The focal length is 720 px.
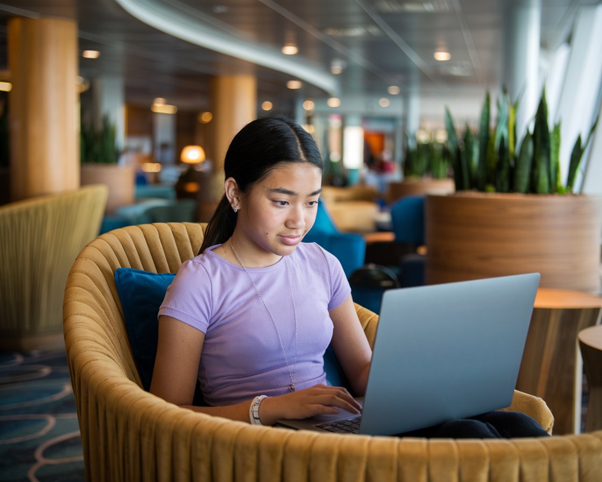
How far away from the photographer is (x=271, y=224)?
1.46 metres

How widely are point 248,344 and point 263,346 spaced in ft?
0.10

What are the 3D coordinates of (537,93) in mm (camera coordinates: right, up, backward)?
(2216, 1381, -6730)

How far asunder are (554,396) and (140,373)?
1.72 meters

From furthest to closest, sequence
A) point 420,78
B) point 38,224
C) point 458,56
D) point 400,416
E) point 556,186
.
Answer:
point 420,78
point 458,56
point 38,224
point 556,186
point 400,416

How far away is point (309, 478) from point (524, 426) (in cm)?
47

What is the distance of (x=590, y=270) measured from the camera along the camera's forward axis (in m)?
3.25

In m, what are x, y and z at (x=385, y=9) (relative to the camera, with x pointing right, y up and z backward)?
(0.82, 2.23, -6.95)

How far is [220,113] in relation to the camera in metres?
11.2

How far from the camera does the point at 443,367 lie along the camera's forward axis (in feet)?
3.67

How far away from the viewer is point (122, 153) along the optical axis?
955cm

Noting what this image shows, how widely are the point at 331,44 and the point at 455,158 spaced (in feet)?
18.8

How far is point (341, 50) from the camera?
31.9ft

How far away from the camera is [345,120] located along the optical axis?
2102 centimetres

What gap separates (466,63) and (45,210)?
8329 millimetres

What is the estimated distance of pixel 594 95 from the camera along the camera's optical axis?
6656mm

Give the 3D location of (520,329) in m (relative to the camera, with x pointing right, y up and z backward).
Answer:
(0.37, -0.15, -1.22)

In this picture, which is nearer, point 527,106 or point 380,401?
point 380,401

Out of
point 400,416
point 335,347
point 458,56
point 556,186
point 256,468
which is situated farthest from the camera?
point 458,56

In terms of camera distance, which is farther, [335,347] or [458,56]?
[458,56]

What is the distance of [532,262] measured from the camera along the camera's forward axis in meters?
3.17

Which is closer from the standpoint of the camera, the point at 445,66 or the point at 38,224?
the point at 38,224
